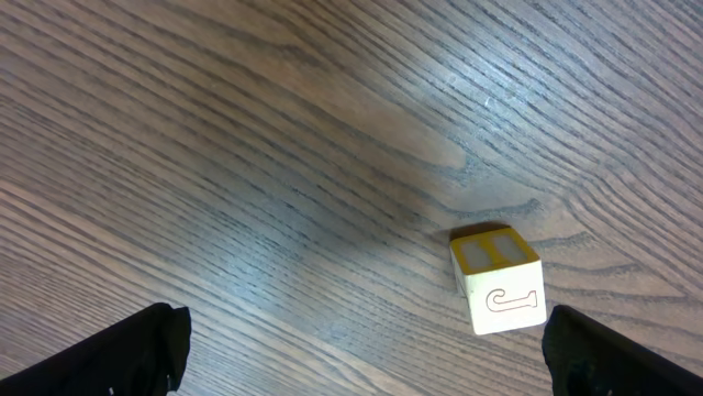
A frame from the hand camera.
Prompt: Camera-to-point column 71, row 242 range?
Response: Its depth is about 176 millimeters.

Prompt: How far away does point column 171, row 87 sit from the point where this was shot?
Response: Maybe 148 millimeters.

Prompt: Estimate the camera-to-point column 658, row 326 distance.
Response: Depth: 179 millimeters.

